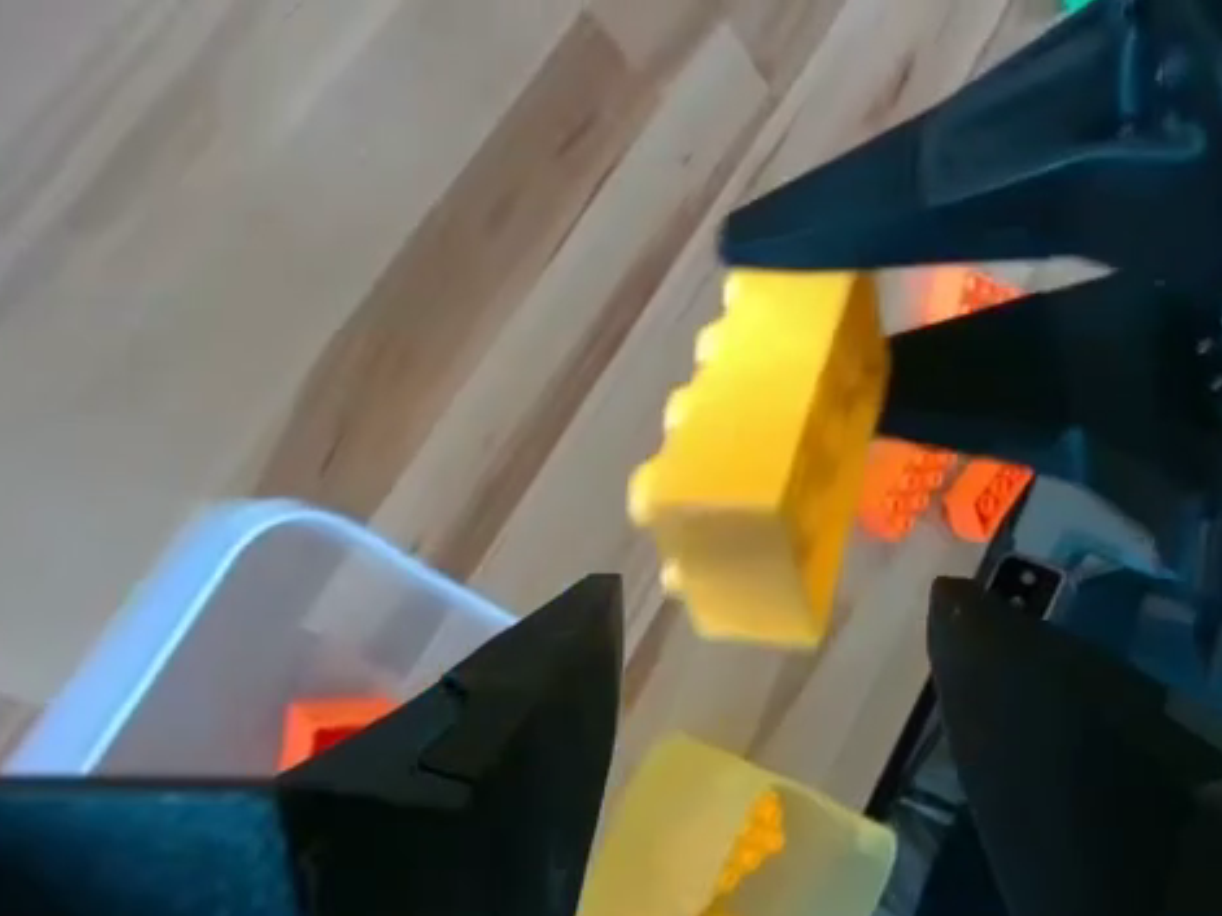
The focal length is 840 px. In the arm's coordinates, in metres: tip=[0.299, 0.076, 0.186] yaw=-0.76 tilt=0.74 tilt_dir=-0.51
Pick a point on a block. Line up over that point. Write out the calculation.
Block: at (764, 463)
Going straight down, the gripper lands at: (309, 445)
Error right in the image ≈ 0.008 m
Error up in the image ≈ 0.017 m (as if seen from straight overhead; perspective puts the point's pixel below the landing spot)
Image right, in the arm's axes = (cos(yaw), sin(yaw)) = (cos(-0.76), sin(-0.76)) = (0.725, -0.689)
Image up, in the arm's axes = (-sin(yaw), cos(yaw)) = (0.689, 0.725)
Move = error right × image right + error up × image up = 0.008 × (0.725, -0.689) + 0.017 × (0.689, 0.725) = (0.018, 0.007) m
New position = tip + move = (0.299, 0.076) + (0.018, 0.007) = (0.317, 0.083) m
Length of the move = √(0.018² + 0.007²) = 0.019 m
Lined up before moving (within 0.02 m)? 0.019 < 0.02, so yes
